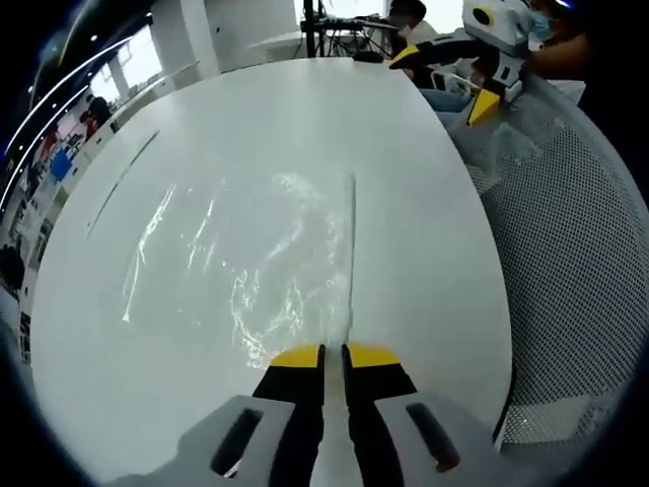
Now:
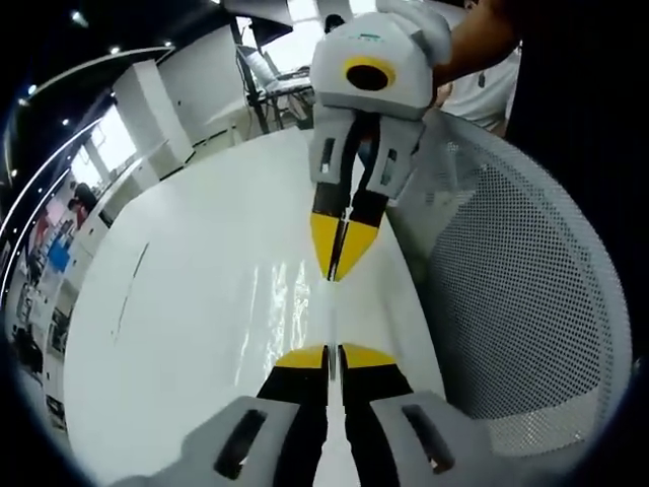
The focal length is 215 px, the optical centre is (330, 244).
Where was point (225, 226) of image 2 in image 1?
[258, 113]
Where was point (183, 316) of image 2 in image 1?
[176, 196]
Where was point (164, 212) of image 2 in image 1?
[185, 106]
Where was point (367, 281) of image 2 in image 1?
[434, 193]
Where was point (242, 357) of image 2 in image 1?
[247, 252]
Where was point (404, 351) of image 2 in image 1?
[473, 285]
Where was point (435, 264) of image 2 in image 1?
[504, 201]
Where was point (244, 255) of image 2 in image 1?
[278, 138]
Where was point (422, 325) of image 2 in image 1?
[491, 260]
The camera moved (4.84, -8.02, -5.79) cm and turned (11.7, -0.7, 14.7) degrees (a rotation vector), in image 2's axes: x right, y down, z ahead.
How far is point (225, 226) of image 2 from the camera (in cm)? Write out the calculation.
Same point in image 1: (258, 113)
Lens distortion: too large to triangulate
Estimated depth ≈ 38.4 cm
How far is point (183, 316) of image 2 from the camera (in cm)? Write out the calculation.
Same point in image 1: (176, 196)
Lens distortion: too large to triangulate
Estimated depth ≈ 26.8 cm
